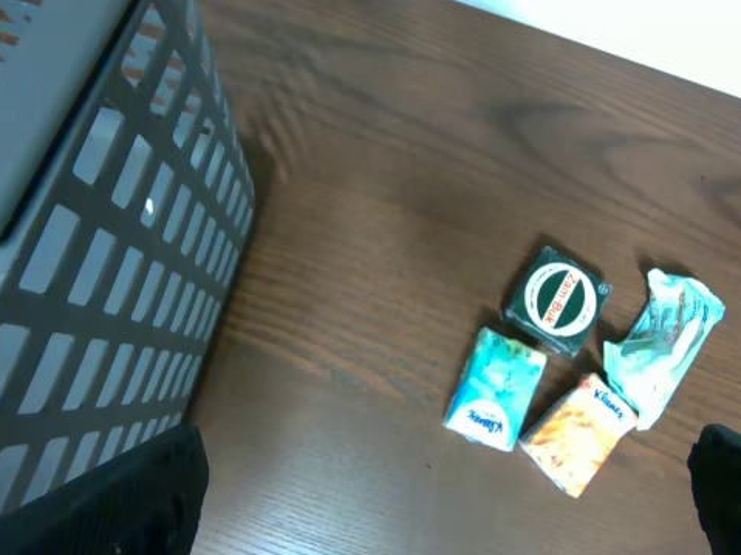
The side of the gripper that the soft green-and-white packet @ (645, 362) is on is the right.
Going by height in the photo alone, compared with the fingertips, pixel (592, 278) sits higher.
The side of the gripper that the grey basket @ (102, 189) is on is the left.
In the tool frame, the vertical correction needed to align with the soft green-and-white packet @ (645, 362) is 14.3 cm down.
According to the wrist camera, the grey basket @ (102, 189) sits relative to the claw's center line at 2.7 cm up.
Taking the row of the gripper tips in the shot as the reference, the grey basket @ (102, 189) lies above it.
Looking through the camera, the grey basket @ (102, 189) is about 16.2 cm away.
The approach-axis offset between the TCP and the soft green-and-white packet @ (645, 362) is 22.8 cm.
